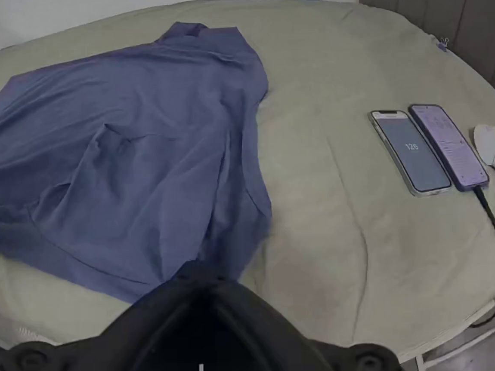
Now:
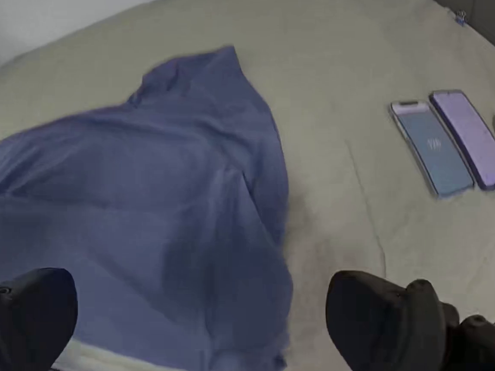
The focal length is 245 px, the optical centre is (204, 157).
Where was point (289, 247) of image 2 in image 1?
[270, 228]
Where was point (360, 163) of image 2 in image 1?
[340, 157]
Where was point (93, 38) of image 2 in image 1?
[88, 34]
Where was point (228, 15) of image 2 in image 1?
[222, 25]
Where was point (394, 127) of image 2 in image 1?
[373, 130]
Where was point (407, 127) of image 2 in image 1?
[386, 131]
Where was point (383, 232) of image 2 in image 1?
[364, 220]
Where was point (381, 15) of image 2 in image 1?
[367, 37]
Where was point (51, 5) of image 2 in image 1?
[50, 0]
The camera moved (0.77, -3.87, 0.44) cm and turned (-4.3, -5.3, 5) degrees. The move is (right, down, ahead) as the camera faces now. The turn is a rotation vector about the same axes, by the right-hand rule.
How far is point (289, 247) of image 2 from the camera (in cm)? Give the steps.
Match in image 1: (270, 228)
Lens distortion: too large to triangulate
Depth ≈ 20.2 cm
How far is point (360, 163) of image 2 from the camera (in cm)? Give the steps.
Match in image 1: (340, 157)
Lens distortion: too large to triangulate
Depth ≈ 23.3 cm
